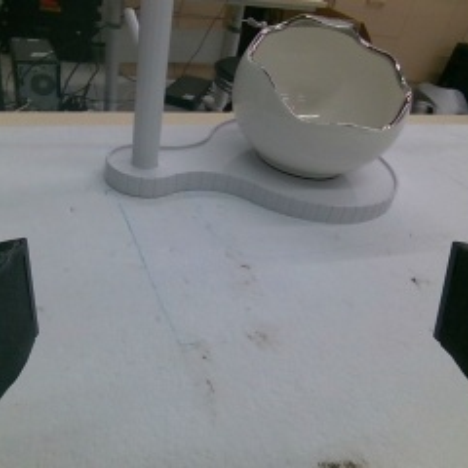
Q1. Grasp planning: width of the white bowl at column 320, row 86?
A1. The true width of the white bowl at column 320, row 86 is 133 millimetres.

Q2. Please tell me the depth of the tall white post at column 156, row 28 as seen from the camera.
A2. The distance between the camera and the tall white post at column 156, row 28 comes out to 266 millimetres.

